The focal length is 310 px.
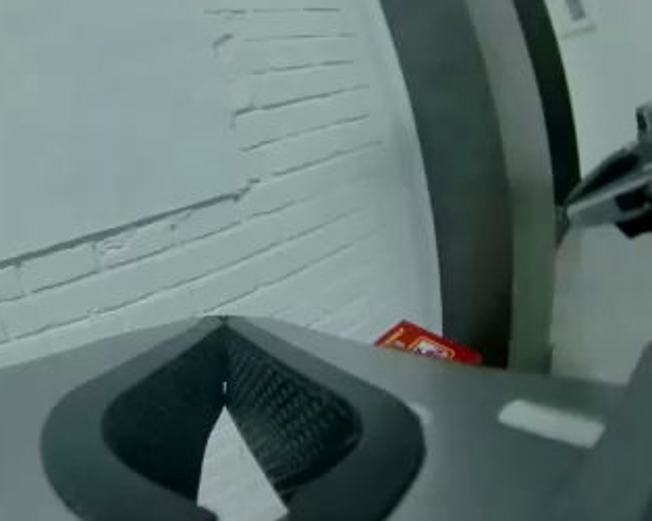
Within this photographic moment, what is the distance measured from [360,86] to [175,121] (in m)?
0.39

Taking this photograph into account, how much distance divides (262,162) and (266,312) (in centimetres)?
25.1

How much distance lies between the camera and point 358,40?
0.56m

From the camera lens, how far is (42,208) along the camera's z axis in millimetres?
293

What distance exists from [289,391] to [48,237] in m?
0.41

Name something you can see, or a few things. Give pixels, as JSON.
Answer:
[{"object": "box", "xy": [424, 347]}]

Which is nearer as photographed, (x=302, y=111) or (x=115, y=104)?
(x=115, y=104)

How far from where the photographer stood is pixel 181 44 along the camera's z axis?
35.2cm

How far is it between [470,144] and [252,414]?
725 millimetres

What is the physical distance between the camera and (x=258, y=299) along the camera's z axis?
523mm

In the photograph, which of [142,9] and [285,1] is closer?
[142,9]

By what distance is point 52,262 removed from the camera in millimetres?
322

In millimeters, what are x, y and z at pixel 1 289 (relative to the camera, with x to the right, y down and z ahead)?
(-418, 72, 288)

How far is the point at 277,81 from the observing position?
18.35 inches

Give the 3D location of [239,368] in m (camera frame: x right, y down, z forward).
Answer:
(-0.027, 0.037, 0.103)

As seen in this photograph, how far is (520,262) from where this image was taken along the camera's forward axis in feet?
2.35

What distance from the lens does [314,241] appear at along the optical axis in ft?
1.86
